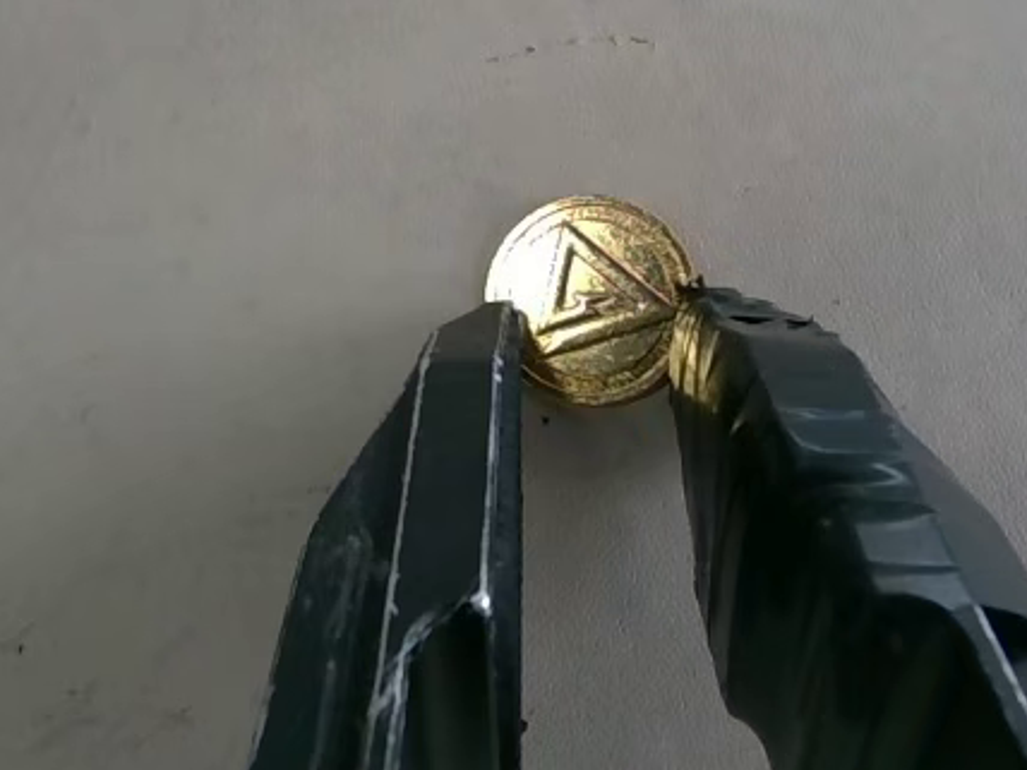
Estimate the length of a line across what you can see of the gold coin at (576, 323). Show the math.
True size: about 2.3 cm
Edge pixels: (554, 393), (618, 199)
Apparent size = sqrt((618 - 554)^2 + (393 - 199)^2) = 204 px
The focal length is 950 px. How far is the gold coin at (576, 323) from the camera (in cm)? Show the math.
Distance from the camera = focal length * true size / apparent size = 950 * 2.3 / 204 = 10.7 cm
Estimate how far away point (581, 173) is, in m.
0.121
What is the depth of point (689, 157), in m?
0.122
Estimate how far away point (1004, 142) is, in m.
0.121
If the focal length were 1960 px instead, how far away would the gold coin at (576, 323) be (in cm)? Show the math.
Distance from the camera = focal length * true size / apparent size = 1960 * 2.3 / 204 = 22.1 cm
